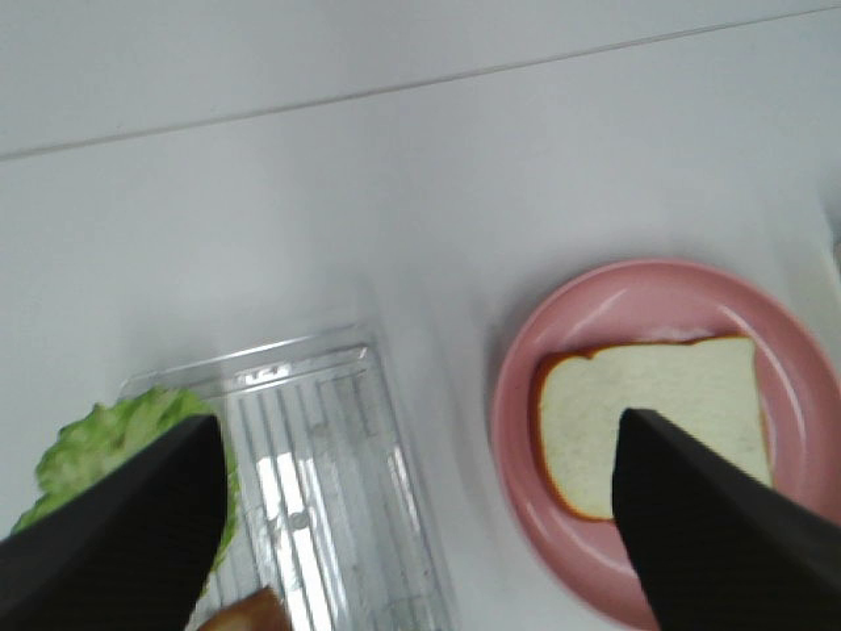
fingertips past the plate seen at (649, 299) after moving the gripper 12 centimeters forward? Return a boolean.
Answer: False
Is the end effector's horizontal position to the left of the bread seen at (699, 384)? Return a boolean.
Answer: True
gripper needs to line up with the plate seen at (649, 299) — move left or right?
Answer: Right
